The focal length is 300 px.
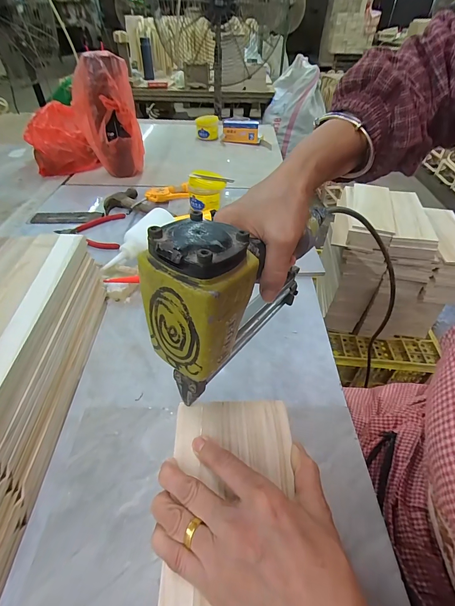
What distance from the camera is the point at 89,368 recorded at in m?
0.39

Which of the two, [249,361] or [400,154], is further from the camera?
[249,361]

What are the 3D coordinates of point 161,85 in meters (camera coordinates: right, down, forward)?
(-0.376, -1.233, 1.720)

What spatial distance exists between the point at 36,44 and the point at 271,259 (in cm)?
180.6

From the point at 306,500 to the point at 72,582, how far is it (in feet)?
0.65

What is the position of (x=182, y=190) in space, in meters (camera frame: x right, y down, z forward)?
(-0.110, -0.277, 0.745)

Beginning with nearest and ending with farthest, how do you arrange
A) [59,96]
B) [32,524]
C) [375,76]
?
[375,76] → [32,524] → [59,96]

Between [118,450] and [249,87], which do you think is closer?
[118,450]

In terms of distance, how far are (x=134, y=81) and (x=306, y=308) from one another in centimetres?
190.3

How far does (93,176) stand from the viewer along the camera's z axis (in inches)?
32.99

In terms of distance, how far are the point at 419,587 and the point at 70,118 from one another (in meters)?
1.15

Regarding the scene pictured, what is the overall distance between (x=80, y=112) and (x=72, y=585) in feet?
2.88

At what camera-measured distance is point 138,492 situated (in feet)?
0.94

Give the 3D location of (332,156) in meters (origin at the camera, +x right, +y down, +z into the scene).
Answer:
(0.085, -0.119, 0.246)

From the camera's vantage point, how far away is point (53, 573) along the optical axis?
0.796ft

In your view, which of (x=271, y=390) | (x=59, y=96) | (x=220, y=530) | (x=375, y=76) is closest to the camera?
(x=220, y=530)

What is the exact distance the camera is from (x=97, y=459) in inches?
12.01

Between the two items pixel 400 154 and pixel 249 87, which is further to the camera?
pixel 249 87

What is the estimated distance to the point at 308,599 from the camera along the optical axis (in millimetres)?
158

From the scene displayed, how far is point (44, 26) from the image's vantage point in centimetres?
128.0

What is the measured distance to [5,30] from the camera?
4.233 ft

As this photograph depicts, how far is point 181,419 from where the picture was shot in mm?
275

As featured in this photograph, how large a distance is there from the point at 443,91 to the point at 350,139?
7.6 centimetres
